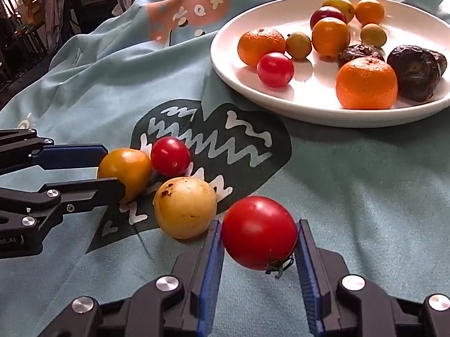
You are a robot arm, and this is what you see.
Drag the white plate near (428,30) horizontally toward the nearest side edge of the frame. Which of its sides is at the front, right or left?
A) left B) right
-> B
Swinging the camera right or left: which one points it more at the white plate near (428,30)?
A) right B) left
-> A
